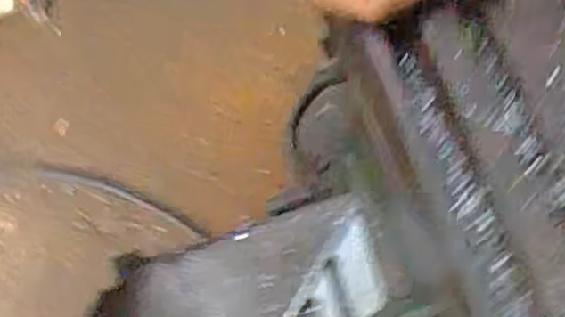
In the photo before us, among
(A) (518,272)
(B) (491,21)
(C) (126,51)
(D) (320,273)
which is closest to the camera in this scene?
(A) (518,272)

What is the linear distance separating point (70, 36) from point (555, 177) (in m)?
1.31

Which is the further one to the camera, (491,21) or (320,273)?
(320,273)

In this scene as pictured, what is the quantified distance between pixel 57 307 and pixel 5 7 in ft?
2.19

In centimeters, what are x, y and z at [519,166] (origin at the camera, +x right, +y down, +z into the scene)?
(14.3, 0.6, 42.2)

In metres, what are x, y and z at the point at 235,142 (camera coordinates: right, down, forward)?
(-0.111, -0.035, 1.599)

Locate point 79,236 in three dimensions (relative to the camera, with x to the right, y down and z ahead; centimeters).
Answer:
(-41.7, 16.1, 136.7)

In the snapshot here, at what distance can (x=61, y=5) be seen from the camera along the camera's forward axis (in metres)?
1.50

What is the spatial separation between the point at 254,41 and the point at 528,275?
3.645 ft

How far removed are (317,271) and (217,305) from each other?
0.282 ft

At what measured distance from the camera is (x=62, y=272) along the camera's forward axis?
1367mm

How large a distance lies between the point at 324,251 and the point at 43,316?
3.313ft

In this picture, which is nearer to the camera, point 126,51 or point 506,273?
point 506,273

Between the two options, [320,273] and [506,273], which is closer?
[506,273]

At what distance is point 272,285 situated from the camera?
545 millimetres

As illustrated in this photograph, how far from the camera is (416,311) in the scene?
472mm

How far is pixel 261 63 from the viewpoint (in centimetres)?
146.3

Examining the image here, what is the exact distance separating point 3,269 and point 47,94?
42.2 cm

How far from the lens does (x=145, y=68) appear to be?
1.55 meters

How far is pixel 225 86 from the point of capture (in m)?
1.57

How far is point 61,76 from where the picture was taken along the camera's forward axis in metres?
1.56

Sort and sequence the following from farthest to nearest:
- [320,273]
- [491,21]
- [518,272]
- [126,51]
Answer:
1. [126,51]
2. [320,273]
3. [491,21]
4. [518,272]

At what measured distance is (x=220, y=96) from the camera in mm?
1570
